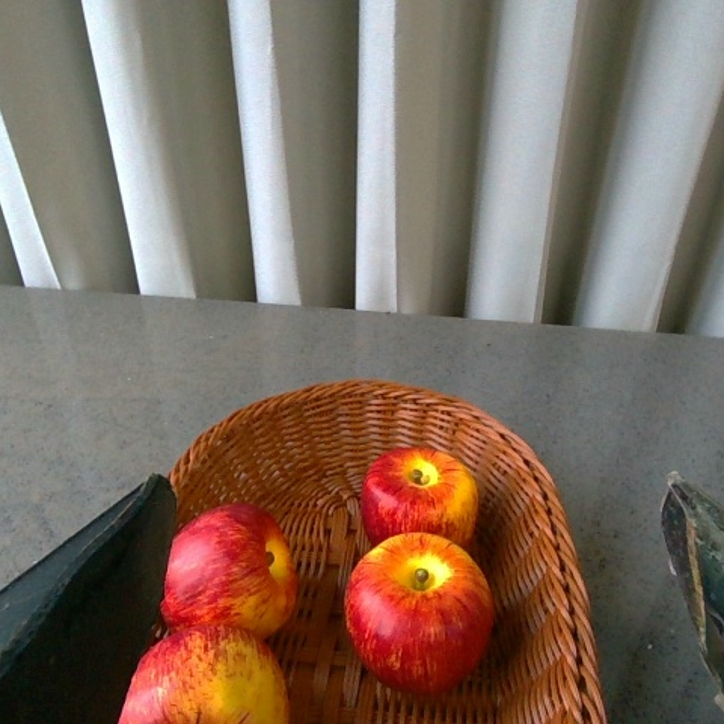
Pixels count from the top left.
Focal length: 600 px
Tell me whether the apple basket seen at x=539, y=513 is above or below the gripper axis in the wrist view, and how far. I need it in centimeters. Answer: Down by 16.8 cm.
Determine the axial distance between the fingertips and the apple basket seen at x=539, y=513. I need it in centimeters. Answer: 17.4 cm.
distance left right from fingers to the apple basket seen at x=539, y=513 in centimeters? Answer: Right by 9.3 cm.
